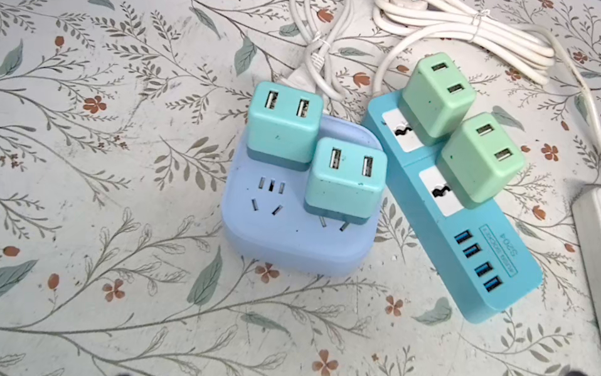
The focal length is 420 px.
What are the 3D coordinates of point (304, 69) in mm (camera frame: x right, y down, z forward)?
(5, -88, 330)

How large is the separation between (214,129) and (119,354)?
145mm

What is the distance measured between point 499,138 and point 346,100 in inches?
5.24

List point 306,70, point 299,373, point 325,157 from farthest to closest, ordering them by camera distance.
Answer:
point 306,70, point 299,373, point 325,157

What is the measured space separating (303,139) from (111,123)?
0.151 meters

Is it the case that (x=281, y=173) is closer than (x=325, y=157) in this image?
No

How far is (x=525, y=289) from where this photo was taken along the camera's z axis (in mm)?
253

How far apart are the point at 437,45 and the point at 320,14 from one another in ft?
0.374

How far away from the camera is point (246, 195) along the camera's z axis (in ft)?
0.860

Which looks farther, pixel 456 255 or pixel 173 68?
pixel 173 68

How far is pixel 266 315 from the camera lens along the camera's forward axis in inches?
10.40

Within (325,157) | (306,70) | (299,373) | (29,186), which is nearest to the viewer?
(325,157)

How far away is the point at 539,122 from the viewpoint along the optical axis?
13.90 inches

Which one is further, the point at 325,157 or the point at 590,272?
the point at 590,272

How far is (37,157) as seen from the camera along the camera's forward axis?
294 mm

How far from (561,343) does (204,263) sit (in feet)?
0.785

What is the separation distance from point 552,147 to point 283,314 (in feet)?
0.857

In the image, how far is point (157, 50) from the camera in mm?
342

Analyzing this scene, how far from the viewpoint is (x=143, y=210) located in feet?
0.936

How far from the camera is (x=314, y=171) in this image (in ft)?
0.734

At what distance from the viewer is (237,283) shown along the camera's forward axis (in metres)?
0.271

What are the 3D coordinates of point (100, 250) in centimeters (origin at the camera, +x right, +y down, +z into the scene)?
(-11.8, 3.4, 27.3)

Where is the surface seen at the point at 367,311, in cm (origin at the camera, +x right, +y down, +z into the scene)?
(4.4, 7.2, 27.0)
